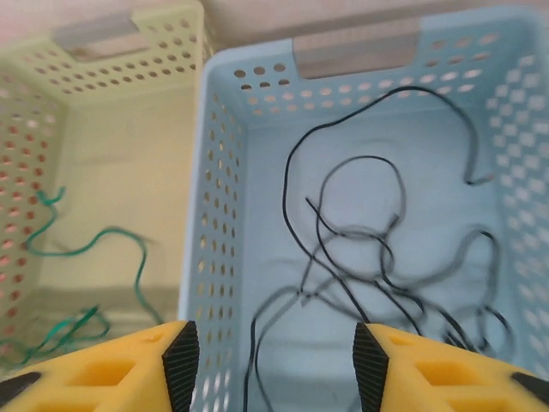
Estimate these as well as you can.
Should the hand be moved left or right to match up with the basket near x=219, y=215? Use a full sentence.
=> Compared with the jaws, the basket near x=219, y=215 is off to the left.
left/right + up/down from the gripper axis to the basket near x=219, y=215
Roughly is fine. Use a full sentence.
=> In the gripper's frame, pointing the fingers straight at the basket near x=219, y=215 calls for a shift of 4 cm to the left and 4 cm down.
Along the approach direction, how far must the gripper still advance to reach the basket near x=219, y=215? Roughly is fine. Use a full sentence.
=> Moving straight along its axis, the tool tip reaches the level of the basket near x=219, y=215 after 15 cm.
